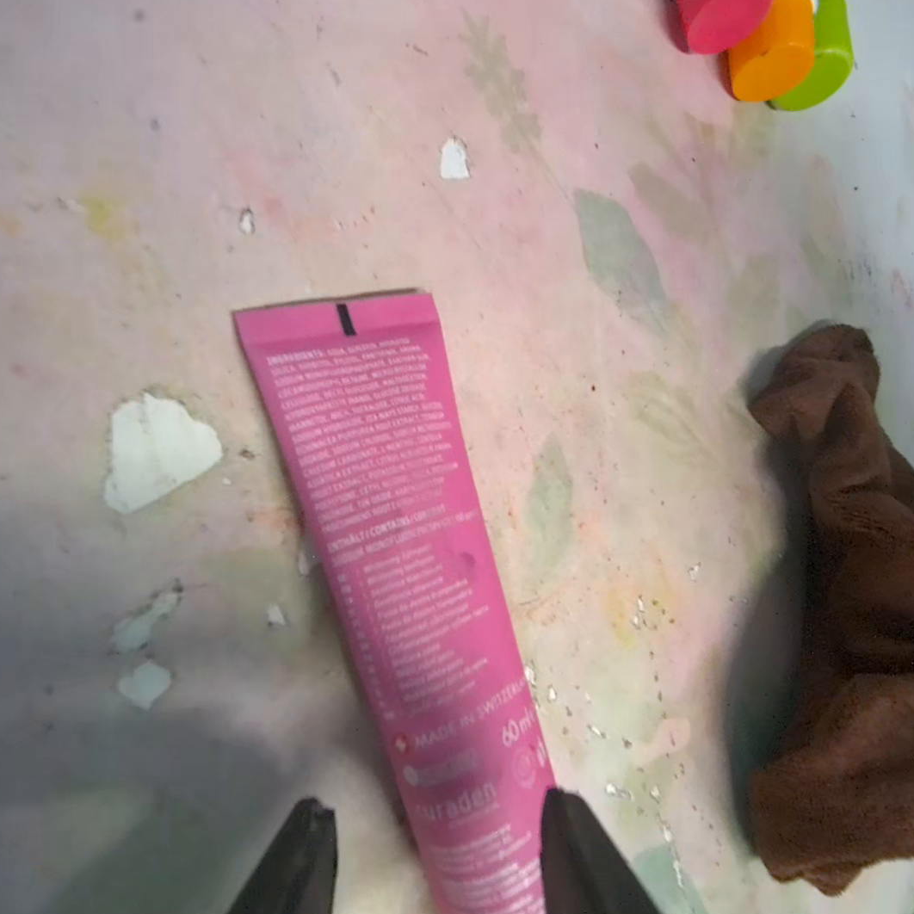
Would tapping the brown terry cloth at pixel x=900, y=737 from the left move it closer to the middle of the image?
No.
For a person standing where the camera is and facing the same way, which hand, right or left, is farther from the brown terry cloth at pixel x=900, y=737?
Left.
